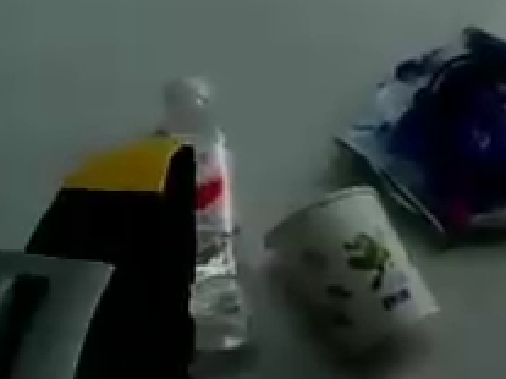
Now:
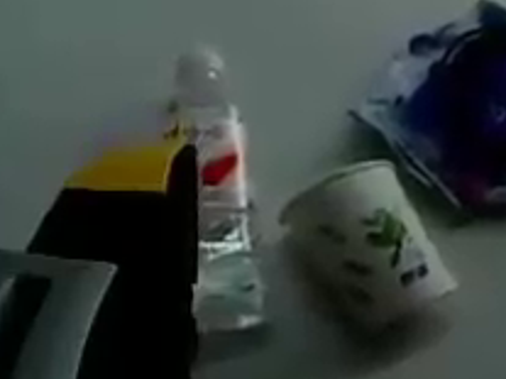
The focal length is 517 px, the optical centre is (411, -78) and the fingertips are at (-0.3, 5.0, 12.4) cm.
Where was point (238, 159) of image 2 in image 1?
[224, 184]
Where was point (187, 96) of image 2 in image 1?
[174, 123]
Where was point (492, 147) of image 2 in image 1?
[476, 173]
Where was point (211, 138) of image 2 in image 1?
[199, 163]
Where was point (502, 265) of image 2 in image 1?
[485, 288]
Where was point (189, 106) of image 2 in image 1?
[176, 132]
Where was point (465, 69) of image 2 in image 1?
[450, 96]
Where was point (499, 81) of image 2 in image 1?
[484, 107]
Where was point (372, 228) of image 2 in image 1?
[354, 253]
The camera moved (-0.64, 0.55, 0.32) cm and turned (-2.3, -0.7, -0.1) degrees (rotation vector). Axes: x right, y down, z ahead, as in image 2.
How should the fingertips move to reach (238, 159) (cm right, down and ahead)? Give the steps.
In image 1: (224, 184)
Lens distortion: too large to triangulate
Depth ≈ 23.5 cm
Right of the camera ≈ -8.9 cm
Down from the camera ≈ 12.1 cm
Offset = (right, down, depth) - fingertips = (-8.9, 12.1, 23.5) - (-0.3, 5.0, 12.4) = (-8.6, 7.1, 11.1) cm
Between the fingers? no
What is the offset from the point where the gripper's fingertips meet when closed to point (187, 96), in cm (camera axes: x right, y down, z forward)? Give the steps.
In image 1: (174, 123)
Lens distortion: too large to triangulate
Depth ≈ 26.3 cm
Right of the camera ≈ -12.8 cm
Down from the camera ≈ 9.9 cm
Offset = (right, down, depth) - fingertips = (-12.8, 9.9, 26.3) - (-0.3, 5.0, 12.4) = (-12.5, 4.9, 13.9) cm
Between the fingers? no
